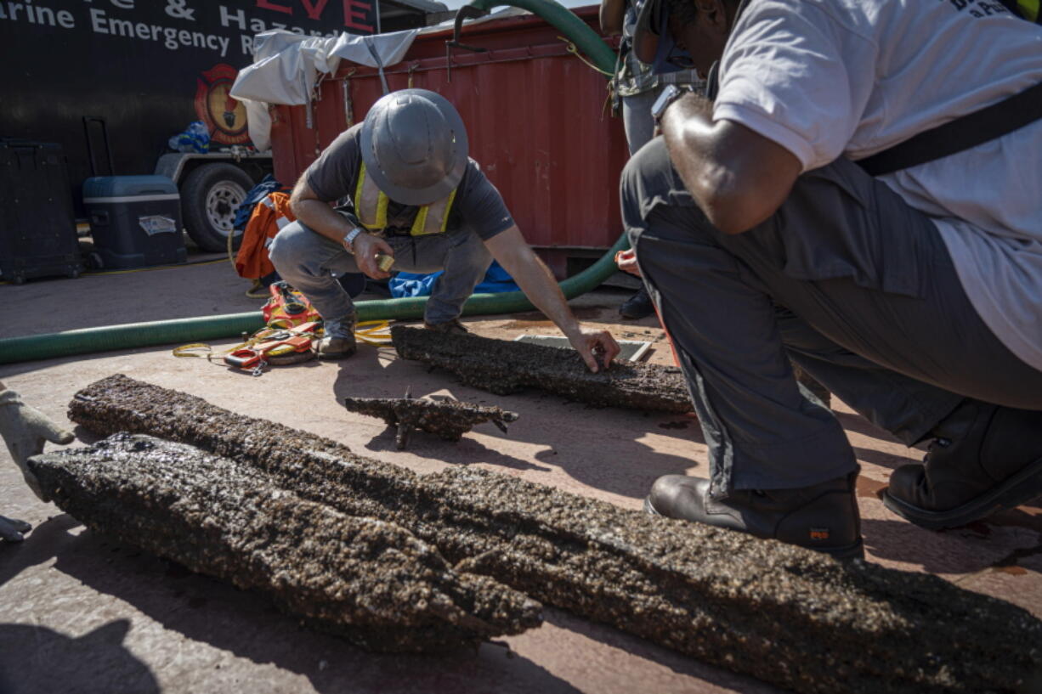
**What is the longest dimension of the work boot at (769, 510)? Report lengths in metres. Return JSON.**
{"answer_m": 0.3}

